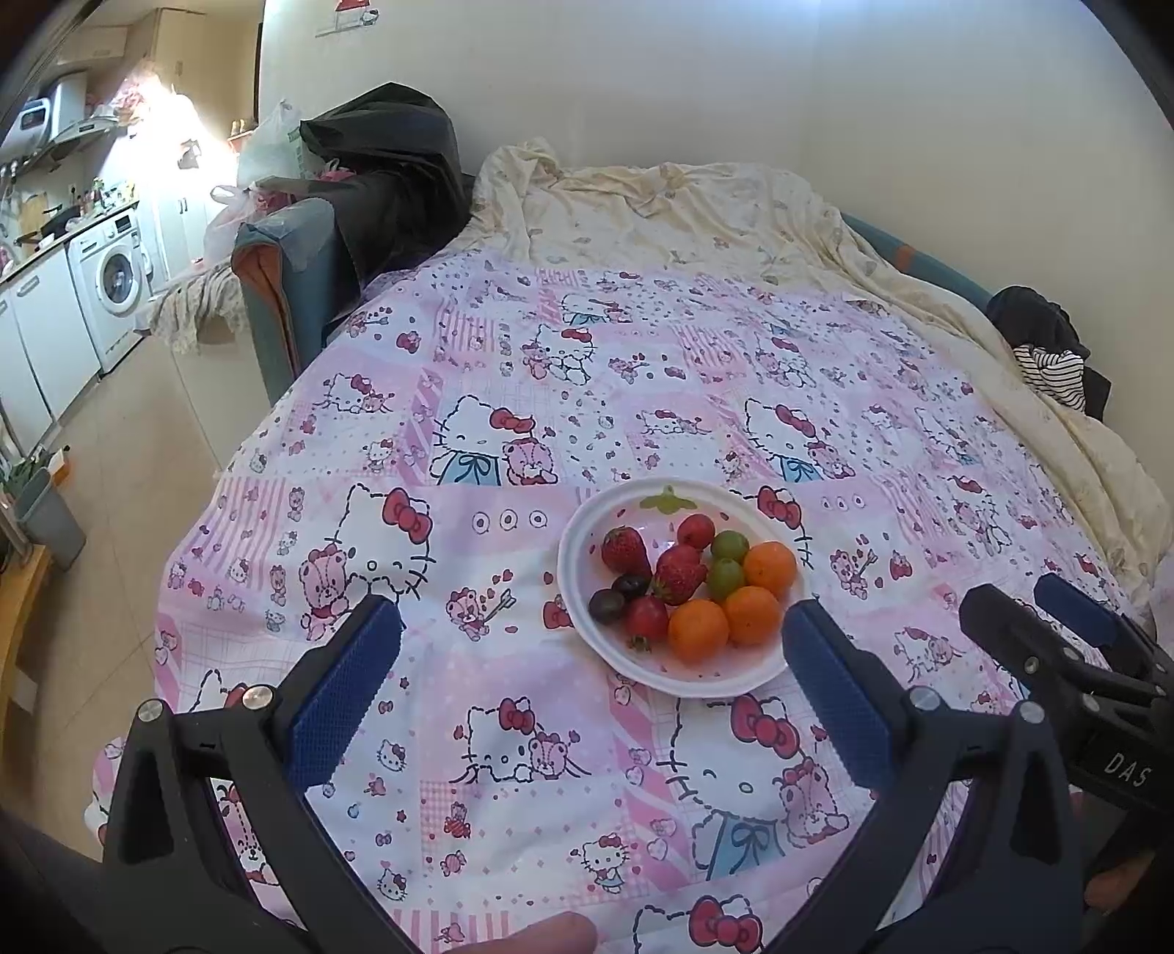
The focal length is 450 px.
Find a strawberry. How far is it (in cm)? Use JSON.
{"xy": [621, 551], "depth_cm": 32.6}
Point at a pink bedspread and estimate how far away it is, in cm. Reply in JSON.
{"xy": [507, 783], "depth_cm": 20.6}
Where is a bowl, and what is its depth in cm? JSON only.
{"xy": [650, 505], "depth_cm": 38.4}
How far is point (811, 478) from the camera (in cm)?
42.4
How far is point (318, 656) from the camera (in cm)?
7.7
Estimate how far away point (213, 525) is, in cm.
26.7
